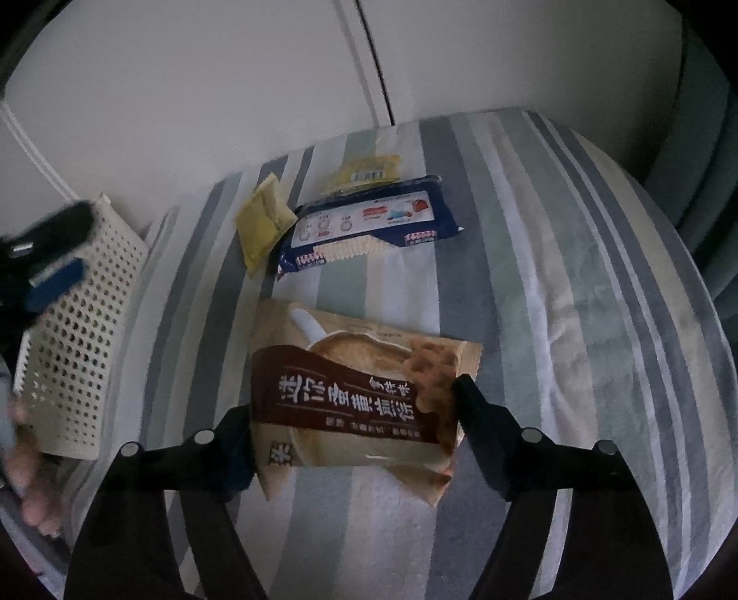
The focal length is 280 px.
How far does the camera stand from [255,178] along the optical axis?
0.24 metres

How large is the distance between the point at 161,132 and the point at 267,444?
0.30 meters

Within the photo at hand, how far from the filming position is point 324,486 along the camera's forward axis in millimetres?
111

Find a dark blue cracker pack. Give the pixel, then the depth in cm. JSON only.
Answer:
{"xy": [369, 226], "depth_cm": 15.2}

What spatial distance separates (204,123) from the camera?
0.653ft

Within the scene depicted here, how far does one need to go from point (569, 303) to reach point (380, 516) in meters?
0.14

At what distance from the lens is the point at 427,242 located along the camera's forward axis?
0.517 ft

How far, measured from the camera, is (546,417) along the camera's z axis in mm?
101

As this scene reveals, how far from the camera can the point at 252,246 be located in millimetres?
191

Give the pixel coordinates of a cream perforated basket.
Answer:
(79, 323)

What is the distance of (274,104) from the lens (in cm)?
20.0

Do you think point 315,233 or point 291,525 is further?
point 315,233

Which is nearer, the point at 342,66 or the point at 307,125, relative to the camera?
the point at 342,66

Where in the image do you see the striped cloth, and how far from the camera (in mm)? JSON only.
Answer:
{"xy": [577, 277], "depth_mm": 125}

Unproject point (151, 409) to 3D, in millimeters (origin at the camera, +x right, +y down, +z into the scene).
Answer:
(-158, 76, 154)

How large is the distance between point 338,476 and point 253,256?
0.15 m

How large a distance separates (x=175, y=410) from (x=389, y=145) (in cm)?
25.7

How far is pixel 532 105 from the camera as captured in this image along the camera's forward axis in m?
0.19

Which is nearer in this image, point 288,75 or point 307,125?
point 288,75

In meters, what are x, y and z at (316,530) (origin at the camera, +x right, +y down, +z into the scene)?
(-0.023, 0.103, 0.099)
